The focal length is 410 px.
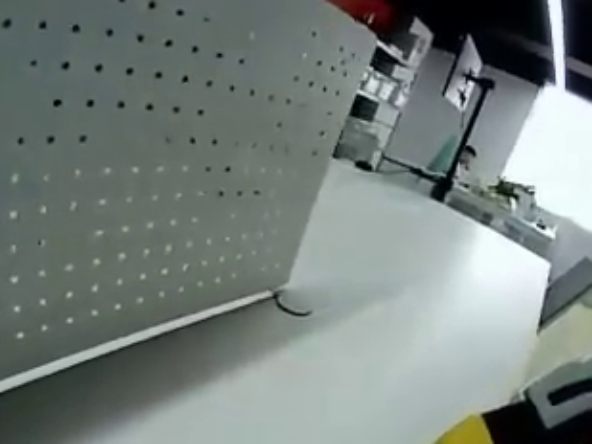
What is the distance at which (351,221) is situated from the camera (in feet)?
3.42

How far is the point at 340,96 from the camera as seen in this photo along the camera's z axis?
0.47 m

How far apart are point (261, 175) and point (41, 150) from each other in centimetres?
24.0

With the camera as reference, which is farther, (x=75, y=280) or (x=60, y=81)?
(x=75, y=280)

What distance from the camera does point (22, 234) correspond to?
0.25 m

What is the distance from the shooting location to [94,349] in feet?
1.13

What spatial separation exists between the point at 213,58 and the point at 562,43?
401.0cm

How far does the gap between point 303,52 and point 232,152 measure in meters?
0.12

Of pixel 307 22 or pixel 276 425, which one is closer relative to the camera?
pixel 276 425

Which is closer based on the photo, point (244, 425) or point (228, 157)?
point (244, 425)

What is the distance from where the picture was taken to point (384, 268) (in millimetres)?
786

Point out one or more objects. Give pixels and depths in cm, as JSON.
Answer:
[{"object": "white table", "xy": [372, 259], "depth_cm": 81.9}, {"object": "white perforated mounting plate", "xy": [25, 184], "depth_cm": 24.0}]

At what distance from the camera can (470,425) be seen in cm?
12.1

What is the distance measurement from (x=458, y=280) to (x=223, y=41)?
0.77 metres

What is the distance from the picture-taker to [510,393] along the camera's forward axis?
0.48 m

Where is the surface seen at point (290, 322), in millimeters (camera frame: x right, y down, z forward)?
(-8, 127, 503)

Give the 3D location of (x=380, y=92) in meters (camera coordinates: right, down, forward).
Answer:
(0.867, -1.452, 4.256)

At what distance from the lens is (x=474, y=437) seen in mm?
116
